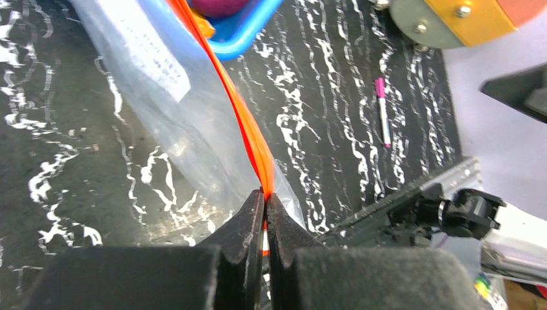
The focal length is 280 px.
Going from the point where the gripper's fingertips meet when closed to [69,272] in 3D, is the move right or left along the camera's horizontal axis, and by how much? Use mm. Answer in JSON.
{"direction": "left", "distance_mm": 21}

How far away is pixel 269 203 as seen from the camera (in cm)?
11.9

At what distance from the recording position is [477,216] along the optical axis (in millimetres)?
484

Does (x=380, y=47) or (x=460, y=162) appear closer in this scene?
(x=380, y=47)

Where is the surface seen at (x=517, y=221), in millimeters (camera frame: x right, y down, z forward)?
(422, 109, 467)

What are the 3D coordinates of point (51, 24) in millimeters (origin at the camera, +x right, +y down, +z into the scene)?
(-238, -147, 302)

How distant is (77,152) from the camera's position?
0.310 m

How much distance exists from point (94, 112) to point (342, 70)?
412mm

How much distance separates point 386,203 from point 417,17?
0.371 m

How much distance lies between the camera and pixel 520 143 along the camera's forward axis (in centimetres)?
65.9

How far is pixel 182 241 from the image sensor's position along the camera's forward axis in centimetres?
36.5

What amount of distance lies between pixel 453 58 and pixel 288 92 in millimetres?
533

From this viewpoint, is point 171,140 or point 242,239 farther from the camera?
point 171,140

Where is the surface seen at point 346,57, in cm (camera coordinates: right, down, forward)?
(14.9, -19.0, 52.9)

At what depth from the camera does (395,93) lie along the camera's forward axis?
0.599 metres

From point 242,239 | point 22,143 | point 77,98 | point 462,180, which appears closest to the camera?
point 242,239

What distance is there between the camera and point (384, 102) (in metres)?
0.579

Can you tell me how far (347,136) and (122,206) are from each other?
38.6cm

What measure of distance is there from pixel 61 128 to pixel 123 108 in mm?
67

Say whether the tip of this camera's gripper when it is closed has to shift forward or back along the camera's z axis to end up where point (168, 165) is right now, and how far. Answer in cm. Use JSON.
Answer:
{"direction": "forward", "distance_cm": 21.0}

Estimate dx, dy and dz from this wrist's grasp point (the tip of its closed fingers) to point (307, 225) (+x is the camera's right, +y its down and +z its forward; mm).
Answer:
(67, 94, 318)

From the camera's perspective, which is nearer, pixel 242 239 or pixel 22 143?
pixel 242 239

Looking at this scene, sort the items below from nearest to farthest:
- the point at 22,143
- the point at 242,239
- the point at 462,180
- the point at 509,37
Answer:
1. the point at 242,239
2. the point at 22,143
3. the point at 509,37
4. the point at 462,180

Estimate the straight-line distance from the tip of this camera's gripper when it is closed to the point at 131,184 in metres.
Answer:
0.250

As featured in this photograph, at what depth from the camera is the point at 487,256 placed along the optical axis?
752 mm

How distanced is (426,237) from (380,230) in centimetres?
11.4

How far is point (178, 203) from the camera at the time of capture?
364 millimetres
